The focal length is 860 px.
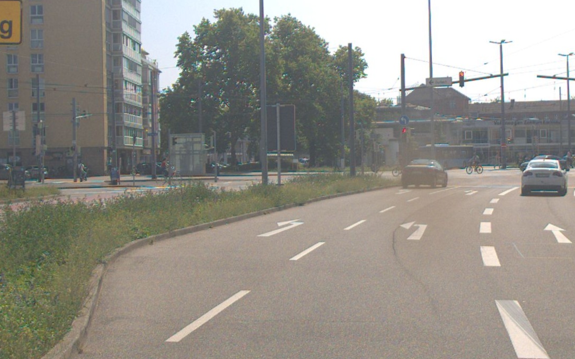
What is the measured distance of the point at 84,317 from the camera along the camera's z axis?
777cm

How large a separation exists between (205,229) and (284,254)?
5356mm

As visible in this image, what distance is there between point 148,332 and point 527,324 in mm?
3504

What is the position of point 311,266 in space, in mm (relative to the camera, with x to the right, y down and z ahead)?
(353, 1188, 12283)

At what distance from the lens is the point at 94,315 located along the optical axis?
26.7 feet

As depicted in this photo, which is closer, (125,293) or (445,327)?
(445,327)

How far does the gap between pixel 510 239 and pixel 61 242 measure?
8854 millimetres

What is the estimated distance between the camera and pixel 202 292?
10188 mm

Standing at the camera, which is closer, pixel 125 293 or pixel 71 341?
pixel 71 341

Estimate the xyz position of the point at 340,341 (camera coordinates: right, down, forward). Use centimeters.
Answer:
(45, 132, 732)

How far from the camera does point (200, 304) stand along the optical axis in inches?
360

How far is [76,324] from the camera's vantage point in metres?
6.87

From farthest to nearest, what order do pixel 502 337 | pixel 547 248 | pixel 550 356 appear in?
1. pixel 547 248
2. pixel 502 337
3. pixel 550 356

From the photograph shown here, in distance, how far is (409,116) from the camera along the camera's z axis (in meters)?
49.5

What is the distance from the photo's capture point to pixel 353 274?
37.9ft

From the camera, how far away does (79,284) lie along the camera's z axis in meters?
8.05

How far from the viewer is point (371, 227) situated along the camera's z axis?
62.9 feet

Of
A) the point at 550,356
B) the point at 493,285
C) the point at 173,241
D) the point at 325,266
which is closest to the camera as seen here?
the point at 550,356

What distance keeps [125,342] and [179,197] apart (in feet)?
46.2

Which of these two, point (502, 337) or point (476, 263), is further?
point (476, 263)

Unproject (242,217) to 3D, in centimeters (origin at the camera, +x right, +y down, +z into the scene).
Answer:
(-112, 92, 2159)

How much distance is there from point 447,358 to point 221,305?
321 centimetres

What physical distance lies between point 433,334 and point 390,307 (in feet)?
4.67
